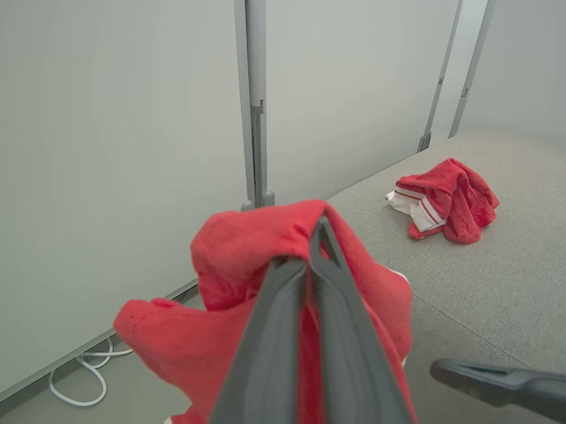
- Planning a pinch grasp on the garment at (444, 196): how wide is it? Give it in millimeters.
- About 145 mm.
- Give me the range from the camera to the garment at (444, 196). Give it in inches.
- Roughly 16.6 in.
